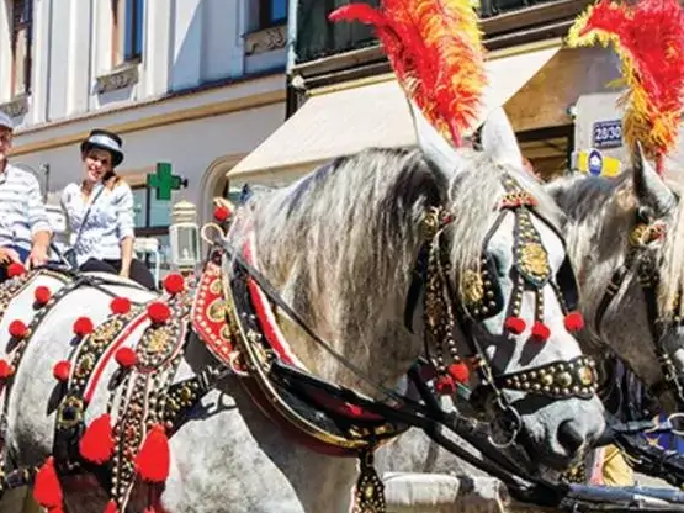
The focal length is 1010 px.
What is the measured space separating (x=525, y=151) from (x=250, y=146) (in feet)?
12.2

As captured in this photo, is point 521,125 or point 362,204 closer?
point 362,204

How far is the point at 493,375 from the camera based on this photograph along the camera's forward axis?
85.0 inches

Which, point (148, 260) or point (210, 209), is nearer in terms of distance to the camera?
point (148, 260)

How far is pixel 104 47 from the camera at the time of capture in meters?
13.5

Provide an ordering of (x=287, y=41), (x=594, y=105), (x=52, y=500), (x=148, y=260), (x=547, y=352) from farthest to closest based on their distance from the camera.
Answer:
1. (x=287, y=41)
2. (x=594, y=105)
3. (x=148, y=260)
4. (x=52, y=500)
5. (x=547, y=352)

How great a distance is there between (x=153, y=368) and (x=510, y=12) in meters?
7.55

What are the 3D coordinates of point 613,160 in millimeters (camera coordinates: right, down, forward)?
(930, -327, 3727)

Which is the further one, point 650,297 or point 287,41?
point 287,41

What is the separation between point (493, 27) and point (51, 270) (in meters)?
6.62

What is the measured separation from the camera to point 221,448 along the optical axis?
96.1 inches

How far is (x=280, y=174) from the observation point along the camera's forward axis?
10.5 m

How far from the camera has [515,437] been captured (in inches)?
84.9

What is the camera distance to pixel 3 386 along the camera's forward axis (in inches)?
135

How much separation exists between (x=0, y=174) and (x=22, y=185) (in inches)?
4.2

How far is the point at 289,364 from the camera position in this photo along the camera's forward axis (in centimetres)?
241

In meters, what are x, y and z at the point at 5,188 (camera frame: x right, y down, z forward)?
(-1.44, -0.30, 4.23)

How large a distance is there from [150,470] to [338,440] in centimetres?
46

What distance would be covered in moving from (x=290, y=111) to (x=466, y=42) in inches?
360

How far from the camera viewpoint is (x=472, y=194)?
86.4 inches

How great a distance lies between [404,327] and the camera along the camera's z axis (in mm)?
2403

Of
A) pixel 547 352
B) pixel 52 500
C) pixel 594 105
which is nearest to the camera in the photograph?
pixel 547 352

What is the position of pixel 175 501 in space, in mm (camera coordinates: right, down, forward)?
(-411, 609, 2462)
